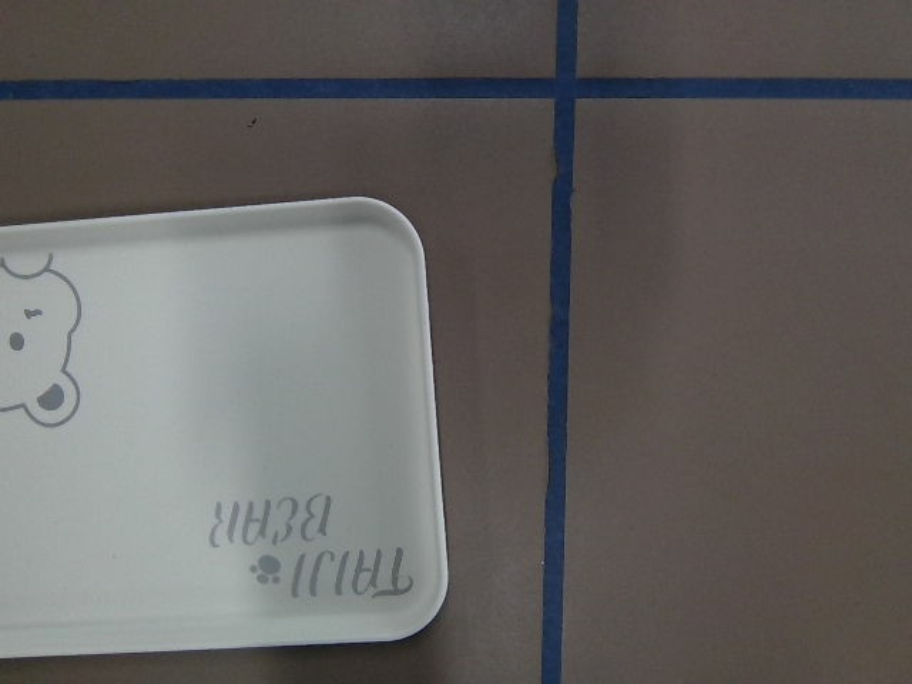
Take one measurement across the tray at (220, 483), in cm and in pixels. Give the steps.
True span ≈ 22.3 cm
Edge pixels: (205, 212), (225, 646)
Span in pixels = √((225 - 205)² + (646 - 212)²) = 434 px
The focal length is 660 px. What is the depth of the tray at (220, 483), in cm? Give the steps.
Distance = focal length × true span / span in pixels = 660 × 22.3 / 434 = 33.9 cm
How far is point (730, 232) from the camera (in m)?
0.327
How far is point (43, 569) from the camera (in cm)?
34.6
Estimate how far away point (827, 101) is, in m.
0.323
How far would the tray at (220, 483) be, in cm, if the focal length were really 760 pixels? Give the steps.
Distance = focal length × true span / span in pixels = 760 × 22.3 / 434 = 39.1 cm
